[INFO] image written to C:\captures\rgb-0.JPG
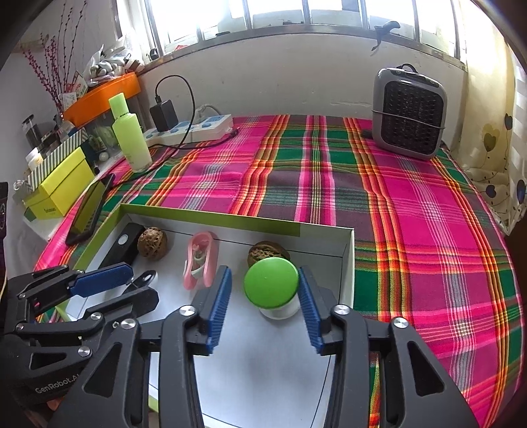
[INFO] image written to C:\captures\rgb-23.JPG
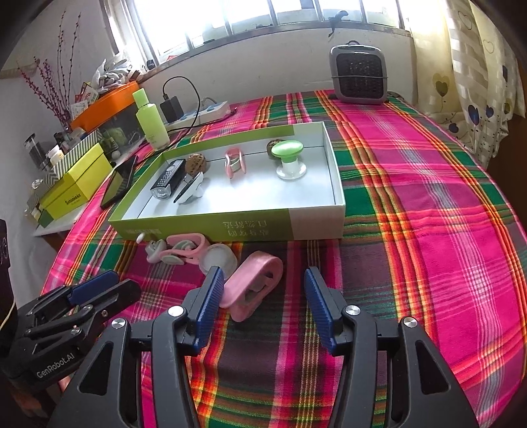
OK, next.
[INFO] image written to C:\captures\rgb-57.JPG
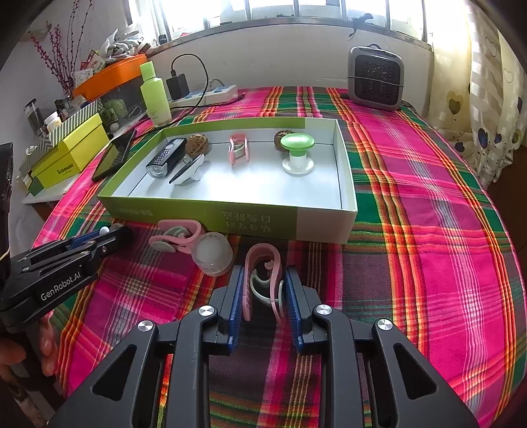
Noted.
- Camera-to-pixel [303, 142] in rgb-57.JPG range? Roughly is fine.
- Approx. 18 cm.
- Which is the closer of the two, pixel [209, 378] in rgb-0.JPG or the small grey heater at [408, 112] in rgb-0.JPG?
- Pixel [209, 378] in rgb-0.JPG.
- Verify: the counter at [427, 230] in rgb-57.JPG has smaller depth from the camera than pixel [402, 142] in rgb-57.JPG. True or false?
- True.
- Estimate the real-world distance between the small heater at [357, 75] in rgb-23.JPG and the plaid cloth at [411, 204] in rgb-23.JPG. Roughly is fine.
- Approx. 31 cm.
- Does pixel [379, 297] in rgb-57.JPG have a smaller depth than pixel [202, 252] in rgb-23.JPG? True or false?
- True.
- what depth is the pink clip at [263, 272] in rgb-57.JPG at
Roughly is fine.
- Approx. 12 cm.
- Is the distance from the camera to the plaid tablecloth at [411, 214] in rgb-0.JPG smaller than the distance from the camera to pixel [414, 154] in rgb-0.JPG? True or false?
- True.
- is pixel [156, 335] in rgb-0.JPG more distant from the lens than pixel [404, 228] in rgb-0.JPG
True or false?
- False.
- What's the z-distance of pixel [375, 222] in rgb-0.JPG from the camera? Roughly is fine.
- Approx. 17 cm.
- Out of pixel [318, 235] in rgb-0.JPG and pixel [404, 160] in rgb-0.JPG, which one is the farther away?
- Pixel [404, 160] in rgb-0.JPG.
